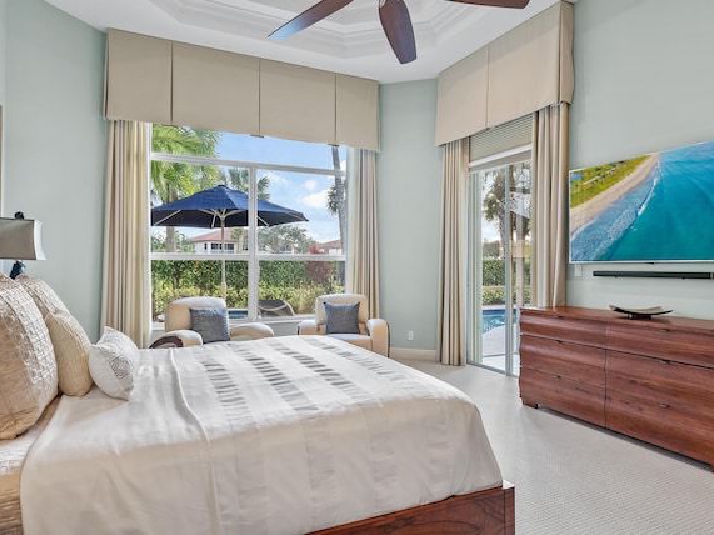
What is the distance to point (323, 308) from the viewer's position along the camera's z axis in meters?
4.97

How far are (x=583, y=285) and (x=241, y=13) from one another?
3.90m

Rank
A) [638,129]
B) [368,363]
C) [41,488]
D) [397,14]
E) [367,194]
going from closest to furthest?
1. [41,488]
2. [368,363]
3. [397,14]
4. [638,129]
5. [367,194]

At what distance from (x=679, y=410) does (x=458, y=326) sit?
281 centimetres

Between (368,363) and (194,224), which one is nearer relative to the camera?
(368,363)

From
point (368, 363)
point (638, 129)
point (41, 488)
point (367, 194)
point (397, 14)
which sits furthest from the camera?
point (367, 194)

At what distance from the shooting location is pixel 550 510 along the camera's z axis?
7.06 ft

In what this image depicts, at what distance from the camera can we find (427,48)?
4801 millimetres

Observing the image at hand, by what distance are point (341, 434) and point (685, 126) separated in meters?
3.15

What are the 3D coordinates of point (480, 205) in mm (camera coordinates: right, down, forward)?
(1399, -699, 5304)

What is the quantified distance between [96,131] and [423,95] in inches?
139

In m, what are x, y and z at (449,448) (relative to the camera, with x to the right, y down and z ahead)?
(0.33, 0.64, 1.68)

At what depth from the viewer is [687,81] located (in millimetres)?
3126

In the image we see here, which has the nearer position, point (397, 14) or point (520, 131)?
point (397, 14)

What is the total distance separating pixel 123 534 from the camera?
50.6 inches

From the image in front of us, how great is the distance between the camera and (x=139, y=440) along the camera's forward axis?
4.59 ft

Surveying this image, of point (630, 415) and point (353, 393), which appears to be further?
point (630, 415)

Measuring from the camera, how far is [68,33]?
4306 millimetres

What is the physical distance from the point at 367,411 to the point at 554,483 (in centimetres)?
141

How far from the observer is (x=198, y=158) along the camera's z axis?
513cm

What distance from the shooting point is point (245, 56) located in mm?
5014

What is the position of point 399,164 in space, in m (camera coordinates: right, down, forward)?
(0.53, -1.27, 5.80)

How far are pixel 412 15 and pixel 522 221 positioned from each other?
7.44 feet
